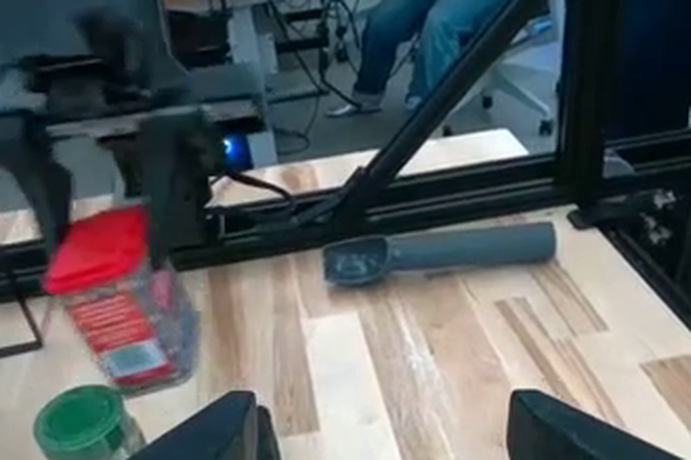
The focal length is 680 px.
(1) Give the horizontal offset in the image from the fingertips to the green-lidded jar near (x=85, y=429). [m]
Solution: left by 0.130
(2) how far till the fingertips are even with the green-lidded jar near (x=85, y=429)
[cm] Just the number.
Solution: 19.4
